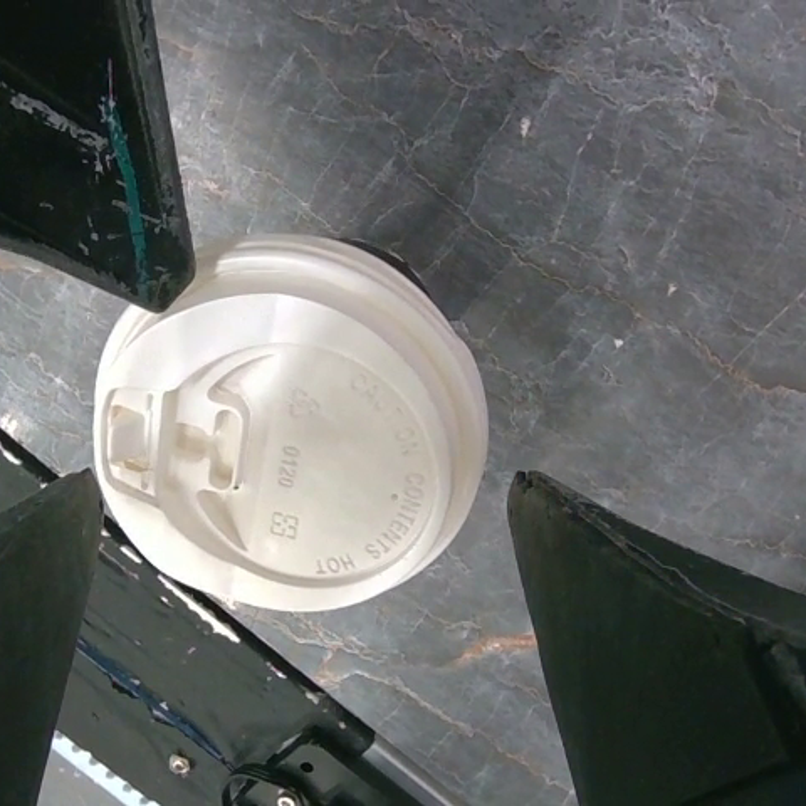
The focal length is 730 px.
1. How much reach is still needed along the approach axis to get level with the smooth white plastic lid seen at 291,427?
approx. 1.0 centimetres
